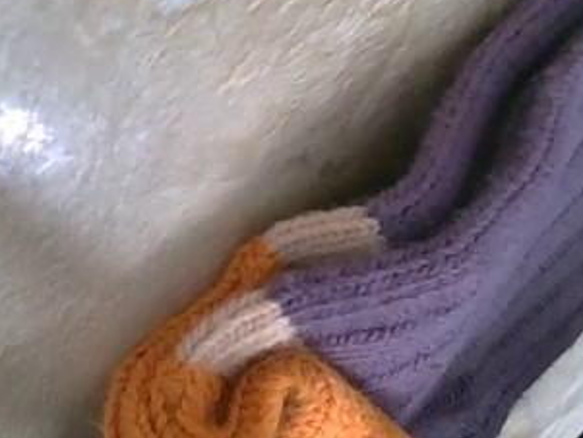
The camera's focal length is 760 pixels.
**Please tell me the depth of pixel (390, 187) as seen from the camera.
[A] 2.0 inches
[B] 3.6 inches**
[B]

**What is the depth value of pixel (285, 0)?
[A] 5.2 inches
[B] 2.7 inches
[C] 18.9 inches
[D] 9.9 inches**
[B]

**Find out if pixel (173, 204) is farther than 2 inches from the camera
[A] Yes
[B] No**
[A]

**distance camera pixel (215, 363)
[A] 1.8 inches
[B] 3.2 inches**
[B]

